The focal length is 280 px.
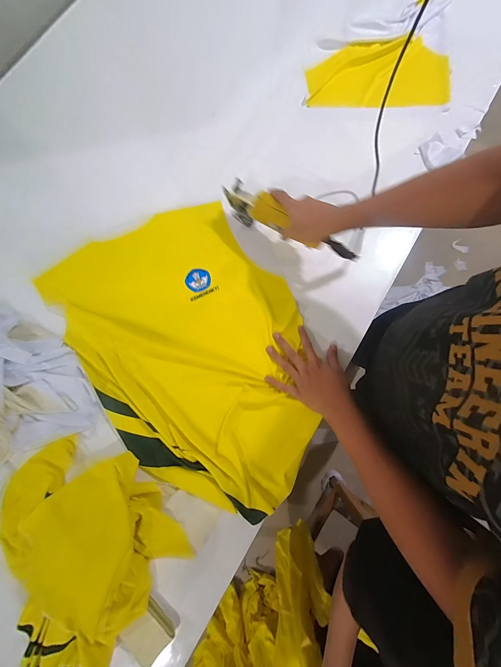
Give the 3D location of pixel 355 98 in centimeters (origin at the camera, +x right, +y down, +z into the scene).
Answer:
(28.0, -62.7, 73.8)

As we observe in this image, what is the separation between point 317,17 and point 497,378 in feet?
5.114

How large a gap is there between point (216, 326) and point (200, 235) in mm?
226

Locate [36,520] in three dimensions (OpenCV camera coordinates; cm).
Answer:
(-39.4, 34.5, 50.9)

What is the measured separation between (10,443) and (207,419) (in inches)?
16.16

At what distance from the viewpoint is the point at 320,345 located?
0.614 m

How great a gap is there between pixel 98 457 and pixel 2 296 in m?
0.445

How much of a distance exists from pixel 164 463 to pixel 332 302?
1.633ft

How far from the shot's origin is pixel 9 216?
2.296ft

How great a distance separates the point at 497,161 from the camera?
0.328 m

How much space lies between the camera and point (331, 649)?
589 millimetres

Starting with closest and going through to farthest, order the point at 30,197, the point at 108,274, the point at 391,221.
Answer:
1. the point at 391,221
2. the point at 108,274
3. the point at 30,197

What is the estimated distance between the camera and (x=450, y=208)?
0.383m

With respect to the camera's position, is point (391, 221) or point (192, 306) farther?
point (192, 306)

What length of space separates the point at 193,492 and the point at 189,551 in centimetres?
10.1

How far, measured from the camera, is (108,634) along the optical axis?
1.560 feet

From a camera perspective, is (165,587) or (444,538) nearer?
(444,538)

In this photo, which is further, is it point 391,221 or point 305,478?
point 305,478

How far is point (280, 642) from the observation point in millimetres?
765

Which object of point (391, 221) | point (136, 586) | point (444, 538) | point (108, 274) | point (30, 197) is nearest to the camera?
point (444, 538)

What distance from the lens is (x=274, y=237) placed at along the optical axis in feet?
2.181

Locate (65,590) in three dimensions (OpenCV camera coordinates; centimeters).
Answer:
(-30.5, 42.5, 45.8)

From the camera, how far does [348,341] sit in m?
0.615
